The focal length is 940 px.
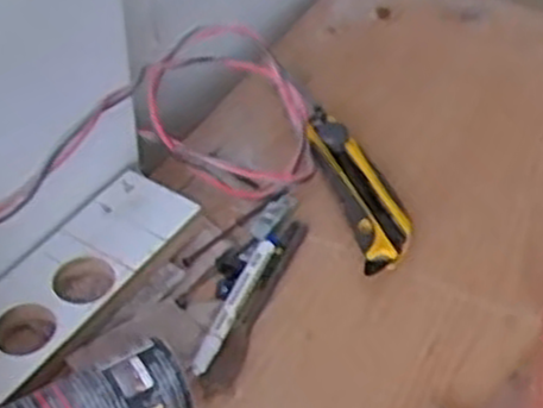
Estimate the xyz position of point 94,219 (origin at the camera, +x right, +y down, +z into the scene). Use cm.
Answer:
(-11.2, 1.0, 59.3)

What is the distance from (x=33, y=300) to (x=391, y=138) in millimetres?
284

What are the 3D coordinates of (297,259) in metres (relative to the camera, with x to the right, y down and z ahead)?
(0.017, 0.036, 0.605)

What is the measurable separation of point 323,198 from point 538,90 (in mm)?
218

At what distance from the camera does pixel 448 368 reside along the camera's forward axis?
1.808ft

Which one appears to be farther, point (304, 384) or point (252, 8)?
point (252, 8)

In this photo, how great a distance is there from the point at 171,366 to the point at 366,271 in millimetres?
157

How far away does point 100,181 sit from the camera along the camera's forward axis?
0.601 metres

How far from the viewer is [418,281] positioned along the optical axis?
0.596 meters

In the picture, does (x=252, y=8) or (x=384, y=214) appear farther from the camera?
(x=252, y=8)

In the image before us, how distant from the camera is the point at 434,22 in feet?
2.655

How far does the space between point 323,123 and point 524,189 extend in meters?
0.146

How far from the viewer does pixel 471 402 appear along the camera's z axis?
53.2 cm

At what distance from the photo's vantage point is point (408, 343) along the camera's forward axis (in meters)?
0.563

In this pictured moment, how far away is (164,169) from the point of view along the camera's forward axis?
2.178 feet

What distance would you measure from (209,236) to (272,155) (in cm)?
9.4

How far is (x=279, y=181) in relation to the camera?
645mm

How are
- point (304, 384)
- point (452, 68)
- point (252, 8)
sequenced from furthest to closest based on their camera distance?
1. point (252, 8)
2. point (452, 68)
3. point (304, 384)

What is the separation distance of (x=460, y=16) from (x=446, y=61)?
64 millimetres

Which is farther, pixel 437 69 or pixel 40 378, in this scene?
pixel 437 69

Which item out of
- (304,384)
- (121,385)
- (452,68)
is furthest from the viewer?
(452,68)

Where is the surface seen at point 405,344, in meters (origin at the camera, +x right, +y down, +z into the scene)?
(0.079, 0.083, 0.564)

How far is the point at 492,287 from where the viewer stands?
0.593 meters
